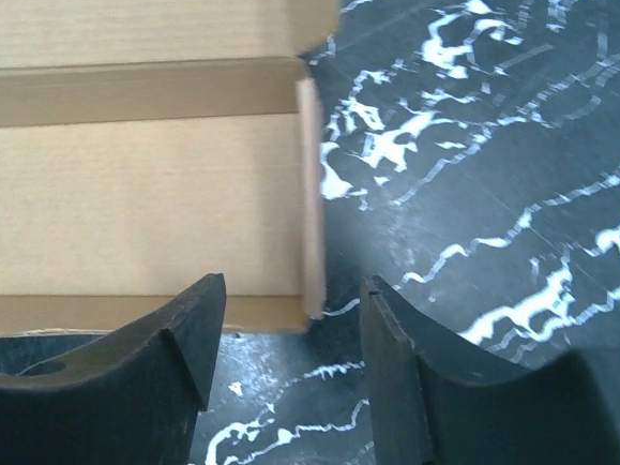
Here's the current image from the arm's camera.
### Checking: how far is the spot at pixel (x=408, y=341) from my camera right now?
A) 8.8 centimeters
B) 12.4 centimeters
A

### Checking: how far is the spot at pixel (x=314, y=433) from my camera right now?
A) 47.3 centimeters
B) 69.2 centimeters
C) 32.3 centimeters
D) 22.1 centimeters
D

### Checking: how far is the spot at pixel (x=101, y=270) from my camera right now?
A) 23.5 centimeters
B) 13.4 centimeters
A

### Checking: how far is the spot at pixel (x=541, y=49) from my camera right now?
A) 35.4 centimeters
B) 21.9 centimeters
B

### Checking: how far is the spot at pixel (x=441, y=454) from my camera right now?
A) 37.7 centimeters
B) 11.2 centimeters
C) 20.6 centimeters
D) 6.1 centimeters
D

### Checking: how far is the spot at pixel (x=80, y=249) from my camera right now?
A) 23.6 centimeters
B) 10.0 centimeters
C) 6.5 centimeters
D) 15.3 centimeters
A

